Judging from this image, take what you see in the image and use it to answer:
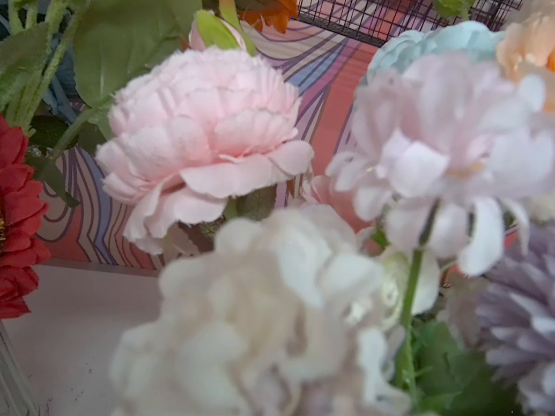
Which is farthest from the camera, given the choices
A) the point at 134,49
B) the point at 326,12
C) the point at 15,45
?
the point at 326,12

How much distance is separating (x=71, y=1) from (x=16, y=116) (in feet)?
0.19

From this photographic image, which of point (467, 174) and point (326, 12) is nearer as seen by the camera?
point (467, 174)

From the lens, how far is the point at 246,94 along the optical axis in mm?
109

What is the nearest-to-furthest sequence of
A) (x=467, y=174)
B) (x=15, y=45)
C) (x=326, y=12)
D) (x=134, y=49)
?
(x=467, y=174)
(x=15, y=45)
(x=134, y=49)
(x=326, y=12)

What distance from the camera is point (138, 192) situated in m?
0.10

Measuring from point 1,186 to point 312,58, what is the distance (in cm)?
41.6

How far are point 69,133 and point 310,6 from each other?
368 millimetres

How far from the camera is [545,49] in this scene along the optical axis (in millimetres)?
95

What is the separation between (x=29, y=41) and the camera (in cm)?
15.3

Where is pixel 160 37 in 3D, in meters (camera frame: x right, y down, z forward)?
(-0.055, -0.075, 0.175)

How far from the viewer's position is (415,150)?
7.2 centimetres

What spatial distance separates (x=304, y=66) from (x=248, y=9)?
308mm

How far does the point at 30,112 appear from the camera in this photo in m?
0.19

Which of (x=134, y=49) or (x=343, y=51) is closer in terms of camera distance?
(x=134, y=49)

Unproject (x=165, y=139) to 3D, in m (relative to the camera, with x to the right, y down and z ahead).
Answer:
(-0.030, -0.017, 0.097)

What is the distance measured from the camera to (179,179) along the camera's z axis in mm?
99

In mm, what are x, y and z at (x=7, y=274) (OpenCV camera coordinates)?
(-111, 26, 146)

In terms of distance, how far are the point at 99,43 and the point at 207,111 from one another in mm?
123

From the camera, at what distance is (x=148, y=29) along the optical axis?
17.6cm

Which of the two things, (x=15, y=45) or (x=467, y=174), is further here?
(x=15, y=45)

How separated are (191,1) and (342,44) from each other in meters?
0.38

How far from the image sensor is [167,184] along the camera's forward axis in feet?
0.33
